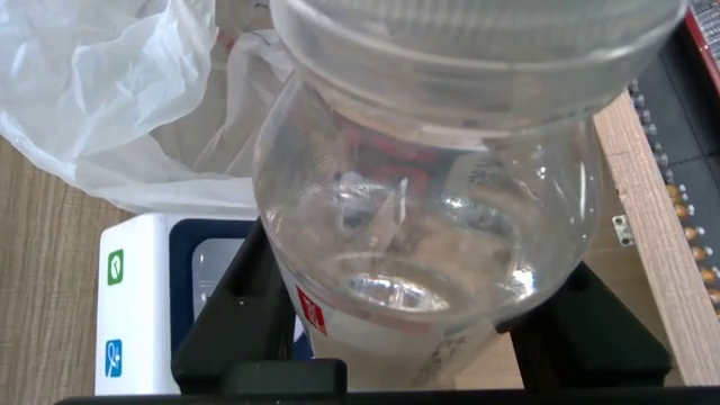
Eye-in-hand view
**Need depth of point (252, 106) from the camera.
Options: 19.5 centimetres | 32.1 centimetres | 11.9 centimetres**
32.1 centimetres

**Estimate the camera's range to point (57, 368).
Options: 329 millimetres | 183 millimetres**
183 millimetres

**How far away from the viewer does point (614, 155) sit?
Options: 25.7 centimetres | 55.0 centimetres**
25.7 centimetres

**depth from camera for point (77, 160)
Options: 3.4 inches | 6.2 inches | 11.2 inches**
6.2 inches

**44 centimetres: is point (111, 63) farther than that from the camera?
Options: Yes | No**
No

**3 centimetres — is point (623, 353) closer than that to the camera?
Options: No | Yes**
No

